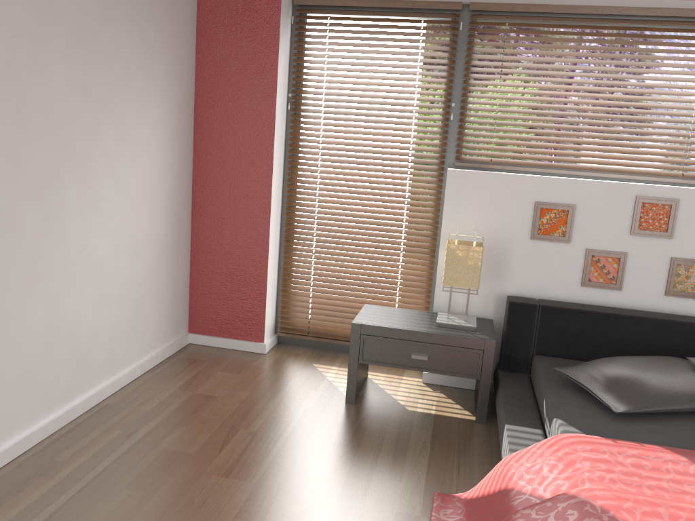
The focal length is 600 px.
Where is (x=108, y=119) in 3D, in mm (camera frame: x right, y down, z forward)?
(-1076, -634, 2708)

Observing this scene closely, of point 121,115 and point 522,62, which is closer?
point 121,115

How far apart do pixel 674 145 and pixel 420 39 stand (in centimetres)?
150

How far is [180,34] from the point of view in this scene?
3.28 m

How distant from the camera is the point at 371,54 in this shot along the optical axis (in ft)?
11.5

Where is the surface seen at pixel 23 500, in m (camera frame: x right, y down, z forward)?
(-1.11, 0.82, 2.06)

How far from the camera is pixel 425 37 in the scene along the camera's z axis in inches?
135

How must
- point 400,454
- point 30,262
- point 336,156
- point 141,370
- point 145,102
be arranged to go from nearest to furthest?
point 30,262
point 400,454
point 145,102
point 141,370
point 336,156

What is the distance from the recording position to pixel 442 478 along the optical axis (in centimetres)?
241

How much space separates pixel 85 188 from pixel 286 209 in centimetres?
133

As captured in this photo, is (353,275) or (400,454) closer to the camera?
(400,454)

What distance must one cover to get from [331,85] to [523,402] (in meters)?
2.06

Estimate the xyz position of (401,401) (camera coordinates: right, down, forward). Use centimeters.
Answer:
(28, 73, 313)

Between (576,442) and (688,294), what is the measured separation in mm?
1443

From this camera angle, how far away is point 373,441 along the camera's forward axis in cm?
267

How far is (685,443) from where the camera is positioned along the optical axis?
7.15 ft

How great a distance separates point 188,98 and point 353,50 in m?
0.99

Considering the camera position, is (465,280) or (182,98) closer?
(465,280)

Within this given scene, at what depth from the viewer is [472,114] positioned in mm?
3399

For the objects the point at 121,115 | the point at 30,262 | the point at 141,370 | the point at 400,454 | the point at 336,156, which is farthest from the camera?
the point at 336,156

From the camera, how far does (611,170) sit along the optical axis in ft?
10.8

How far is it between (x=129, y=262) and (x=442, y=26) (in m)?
2.12

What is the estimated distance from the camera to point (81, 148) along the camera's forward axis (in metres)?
2.54
